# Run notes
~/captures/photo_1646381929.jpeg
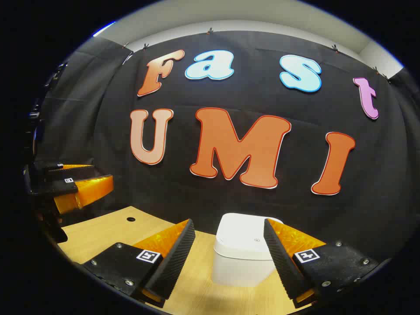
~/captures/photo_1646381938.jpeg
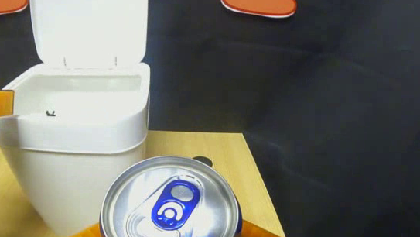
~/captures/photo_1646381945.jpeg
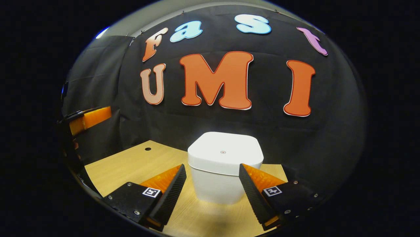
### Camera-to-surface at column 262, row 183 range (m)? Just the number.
0.082

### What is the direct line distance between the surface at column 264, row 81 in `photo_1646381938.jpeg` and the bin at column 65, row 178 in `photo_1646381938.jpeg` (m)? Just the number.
0.496

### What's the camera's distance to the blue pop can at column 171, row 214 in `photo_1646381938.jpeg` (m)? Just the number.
0.091

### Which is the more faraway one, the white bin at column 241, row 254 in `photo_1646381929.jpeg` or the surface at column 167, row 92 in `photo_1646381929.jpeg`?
surface at column 167, row 92 in `photo_1646381929.jpeg`

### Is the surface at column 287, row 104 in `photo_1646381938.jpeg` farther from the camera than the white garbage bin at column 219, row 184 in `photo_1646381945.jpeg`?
yep

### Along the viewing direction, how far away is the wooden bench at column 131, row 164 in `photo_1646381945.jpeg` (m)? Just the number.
0.445

